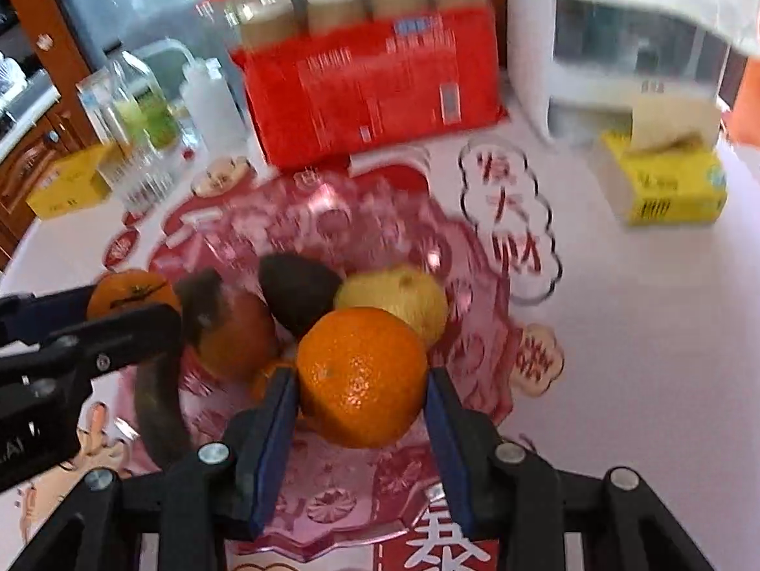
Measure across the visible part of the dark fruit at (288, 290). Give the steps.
Actual span ≈ 5.0 cm
Opposite edges: (269, 309), (319, 262)
Span in pixels = √((319 − 269)² + (309 − 262)²) = 69 px
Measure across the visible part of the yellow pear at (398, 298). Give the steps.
Actual span ≈ 6.6 cm
Opposite edges: (349, 276), (447, 321)
Span in pixels = √((447 − 349)² + (321 − 276)²) = 108 px
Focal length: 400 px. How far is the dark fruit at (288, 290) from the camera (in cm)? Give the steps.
Depth = focal length × actual span / span in pixels = 400 × 5.0 / 69 = 29.0 cm
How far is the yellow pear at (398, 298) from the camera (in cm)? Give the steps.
Depth = focal length × actual span / span in pixels = 400 × 6.6 / 108 = 24.4 cm
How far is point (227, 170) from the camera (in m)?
0.475
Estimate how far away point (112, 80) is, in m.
0.434
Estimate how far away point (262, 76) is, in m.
0.350
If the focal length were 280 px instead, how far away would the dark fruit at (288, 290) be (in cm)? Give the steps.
Depth = focal length × actual span / span in pixels = 280 × 5.0 / 69 = 20.3 cm
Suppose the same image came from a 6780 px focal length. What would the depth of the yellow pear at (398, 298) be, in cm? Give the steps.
Depth = focal length × actual span / span in pixels = 6780 × 6.6 / 108 = 414.3 cm
